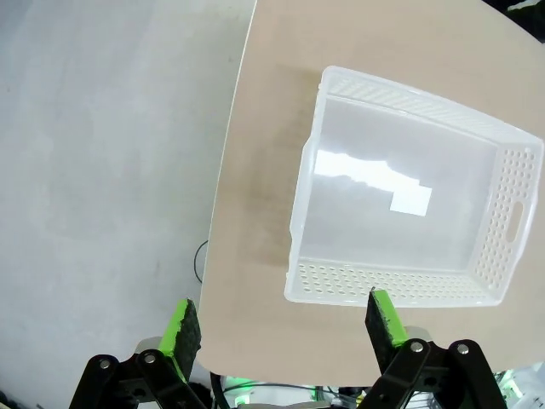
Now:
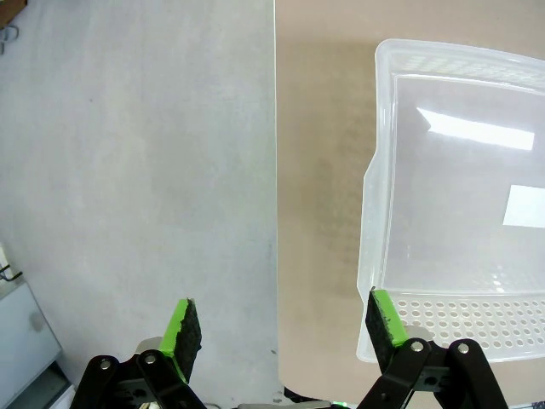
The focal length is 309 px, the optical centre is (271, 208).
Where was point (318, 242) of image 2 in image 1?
[248, 213]
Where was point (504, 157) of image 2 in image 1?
[392, 161]
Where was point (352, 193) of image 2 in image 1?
[280, 176]
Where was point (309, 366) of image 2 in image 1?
[227, 337]
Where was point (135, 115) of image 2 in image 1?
[48, 114]
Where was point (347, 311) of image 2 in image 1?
[266, 277]
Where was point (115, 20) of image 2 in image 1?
[54, 14]
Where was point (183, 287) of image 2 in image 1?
[69, 300]
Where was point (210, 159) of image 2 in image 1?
[113, 170]
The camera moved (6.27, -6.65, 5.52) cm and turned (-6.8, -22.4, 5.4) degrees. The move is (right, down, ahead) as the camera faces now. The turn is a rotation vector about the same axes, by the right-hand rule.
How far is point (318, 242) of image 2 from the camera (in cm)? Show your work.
Same point in image 1: (248, 213)
Lens distortion: small
Corrected for the turn = (248, 213) rotated by (6.8, 22.4, -5.4) degrees = (371, 171)
Disparity in y = 171 - 242 = -71 px
Pixels from centre = 171 - 208 = -37 px
Depth = (focal length * move down - pixels from centre * move ahead) / disparity = (309 * (-6.65) - (-37) * 5.52) / (-71) = (-2054.85 - (-204.24)) / (-71) = -1850.61 / (-71) = 26.1 cm
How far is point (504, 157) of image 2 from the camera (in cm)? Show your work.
Same point in image 1: (392, 161)
Lens distortion: too large to triangulate
Estimated depth ~ 18.6 cm
